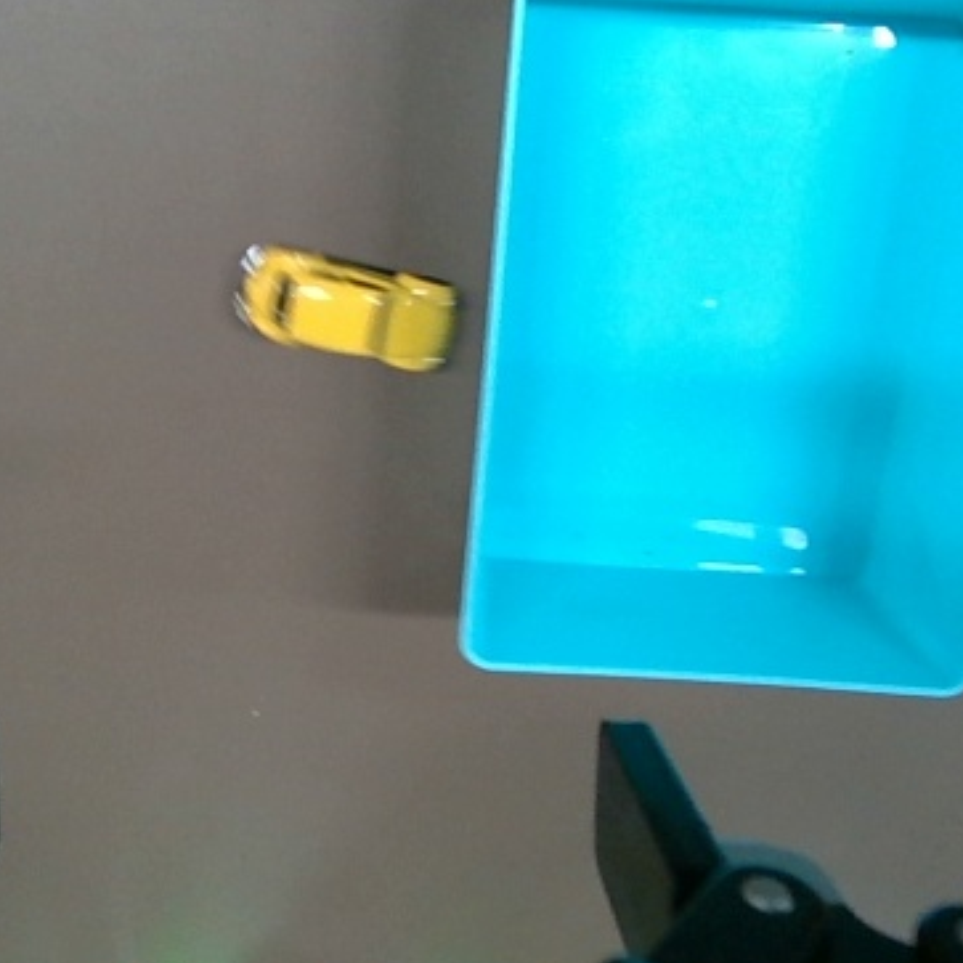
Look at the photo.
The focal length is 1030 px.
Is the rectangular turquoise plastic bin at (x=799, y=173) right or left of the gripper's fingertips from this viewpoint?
right

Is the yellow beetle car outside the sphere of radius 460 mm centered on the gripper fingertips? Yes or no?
no

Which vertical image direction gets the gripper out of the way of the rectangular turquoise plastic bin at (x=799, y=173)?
down

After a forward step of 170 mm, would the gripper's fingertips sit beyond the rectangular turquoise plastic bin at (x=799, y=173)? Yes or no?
no

